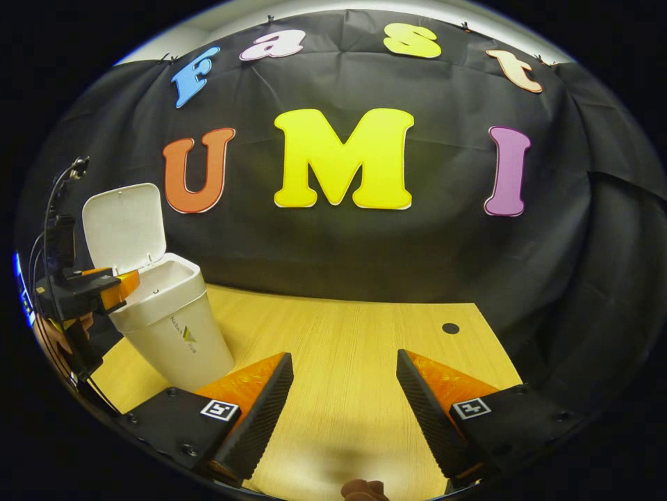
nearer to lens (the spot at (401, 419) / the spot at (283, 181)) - The spot at (401, 419).
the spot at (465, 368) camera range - 15in.
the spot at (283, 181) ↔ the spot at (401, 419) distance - 27in.
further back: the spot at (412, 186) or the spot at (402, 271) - The spot at (402, 271).
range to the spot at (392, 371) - 16in.
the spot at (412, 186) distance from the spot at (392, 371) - 20in.
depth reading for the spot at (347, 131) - 19in.
